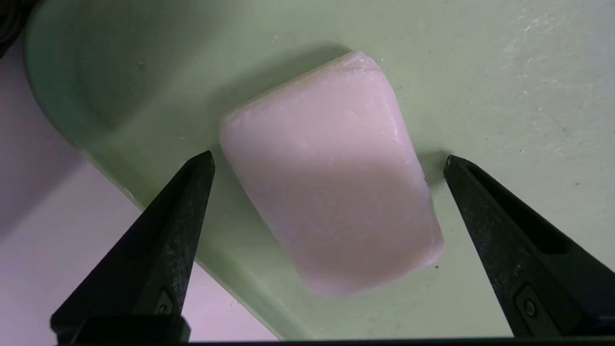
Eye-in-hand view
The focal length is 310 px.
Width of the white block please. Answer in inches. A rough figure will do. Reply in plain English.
Around 2 inches across.
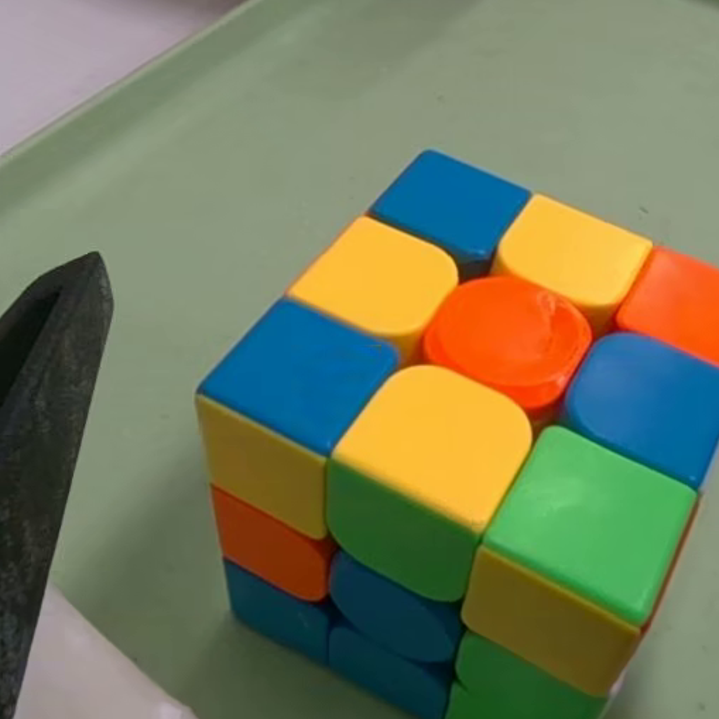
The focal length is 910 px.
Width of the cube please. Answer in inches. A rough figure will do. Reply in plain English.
Around 2 inches across.
